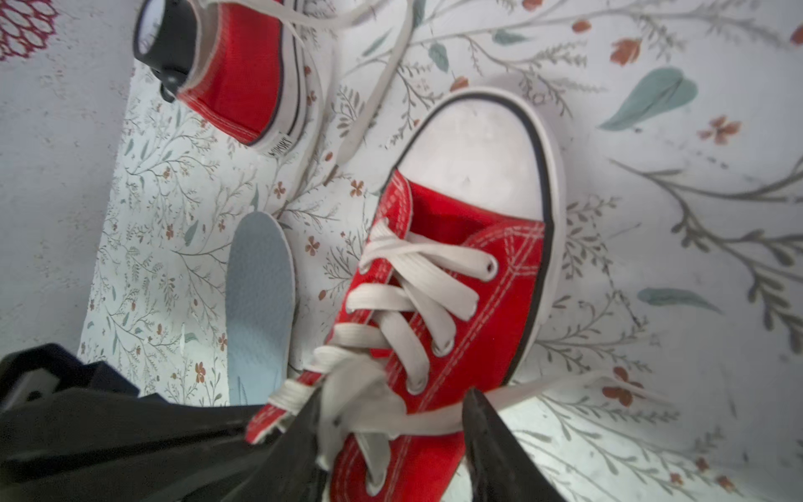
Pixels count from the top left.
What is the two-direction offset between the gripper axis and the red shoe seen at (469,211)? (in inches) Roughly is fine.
right by 1 inch / up by 2 inches
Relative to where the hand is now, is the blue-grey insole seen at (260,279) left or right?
left
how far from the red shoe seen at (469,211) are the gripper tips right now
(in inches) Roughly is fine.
3 inches
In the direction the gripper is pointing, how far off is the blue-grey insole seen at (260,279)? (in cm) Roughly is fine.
13 centimeters
